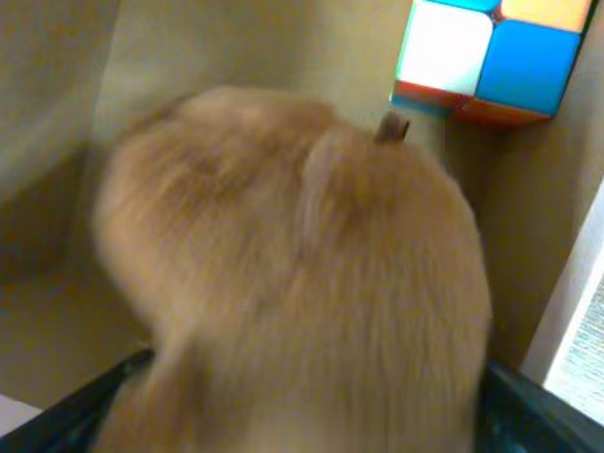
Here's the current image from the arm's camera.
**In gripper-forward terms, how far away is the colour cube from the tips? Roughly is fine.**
66 mm

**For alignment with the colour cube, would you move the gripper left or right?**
Right

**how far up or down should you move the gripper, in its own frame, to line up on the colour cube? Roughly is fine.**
68 mm up

